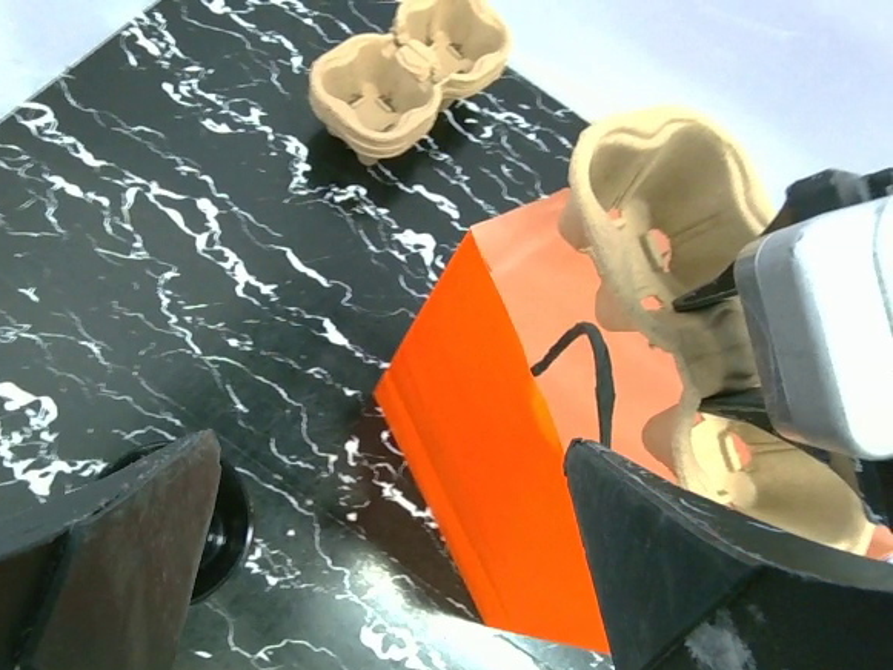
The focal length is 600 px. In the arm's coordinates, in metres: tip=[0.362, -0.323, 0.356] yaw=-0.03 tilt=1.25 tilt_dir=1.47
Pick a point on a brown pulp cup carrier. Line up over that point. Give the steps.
Brown pulp cup carrier: at (669, 200)
Going straight down, the gripper lands at: (303, 556)
Gap right in the picture ≈ 0.143 m
Gap up in the picture ≈ 0.145 m
Picture right, in the arm's axes = (cos(yaw), sin(yaw)) = (cos(-0.03), sin(-0.03)) = (1.000, -0.030)
Picture up, in the arm's axes = (-sin(yaw), cos(yaw)) = (0.030, 1.000)
Move = gap right × picture right + gap up × picture up = 0.143 × (1.000, -0.030) + 0.145 × (0.030, 1.000) = (0.147, 0.141) m
New position = tip + move = (0.362, -0.323) + (0.147, 0.141) = (0.509, -0.182) m
Distance to move = √(0.147² + 0.141²) = 0.204 m
Lined up before moving (within 0.02 m)? 0.204 ≥ 0.02, so no
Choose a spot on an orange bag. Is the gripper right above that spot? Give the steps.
Orange bag: at (481, 429)
Going straight down, the gripper lands at: (303, 556)
Gap right in the picture ≈ 0.078 m
Gap up in the picture ≈ 0.054 m
Picture right, in the arm's axes = (cos(yaw), sin(yaw)) = (cos(-0.03), sin(-0.03)) = (1.000, -0.030)
Picture up, in the arm's axes = (-sin(yaw), cos(yaw)) = (0.030, 1.000)
Move = gap right × picture right + gap up × picture up = 0.078 × (1.000, -0.030) + 0.054 × (0.030, 1.000) = (0.080, 0.052) m
New position = tip + move = (0.362, -0.323) + (0.080, 0.052) = (0.442, -0.271) m
Distance to move = √(0.080² + 0.052²) = 0.095 m
Lined up (within 0.02 m)? 0.095 ≥ 0.02, so no
